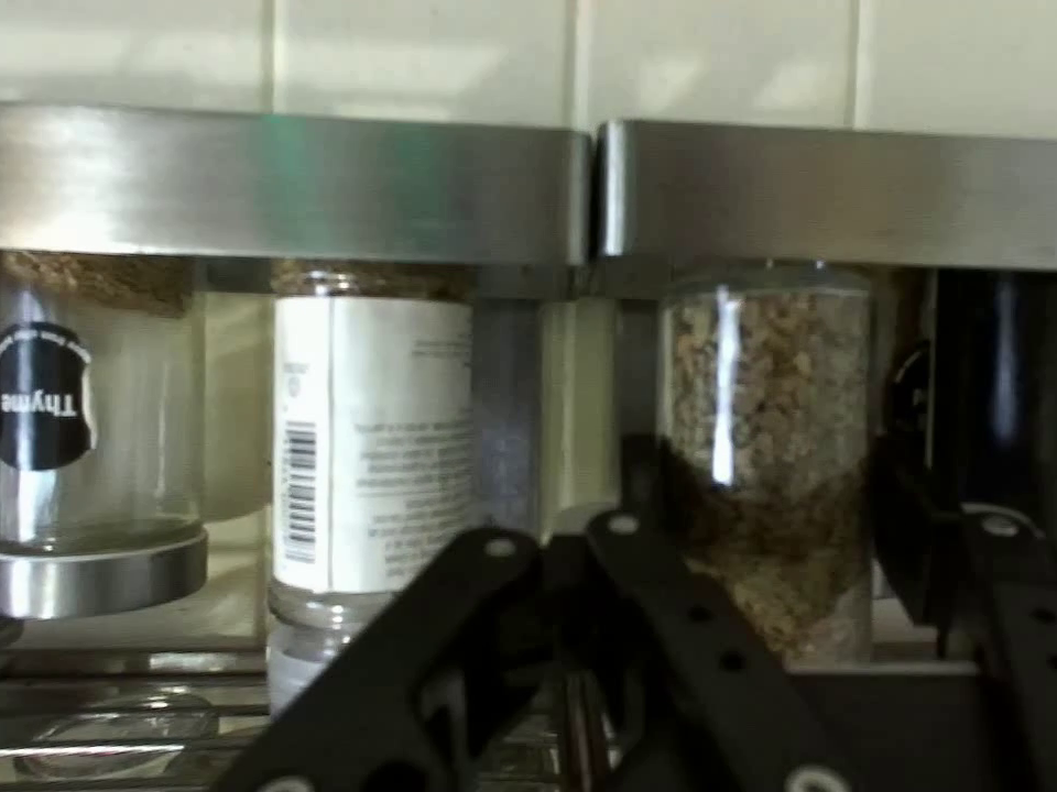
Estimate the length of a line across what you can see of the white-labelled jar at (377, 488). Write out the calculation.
Actual span ~ 4.0 cm
Edge pixels: (273, 486), (473, 491)
Span in the image = sqrt((473 - 273)**2 + (491 - 486)**2) = 200 px
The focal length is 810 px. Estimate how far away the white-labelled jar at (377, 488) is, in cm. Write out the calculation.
Depth = focal length * actual span / span in the image = 810 * 4.0 / 200 = 16.2 cm
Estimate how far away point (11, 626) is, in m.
0.195
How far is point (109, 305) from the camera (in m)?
0.176
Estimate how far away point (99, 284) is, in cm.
17.4
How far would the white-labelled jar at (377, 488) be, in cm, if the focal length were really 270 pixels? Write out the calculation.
Depth = focal length * actual span / span in the image = 270 * 4.0 / 200 = 5.4 cm
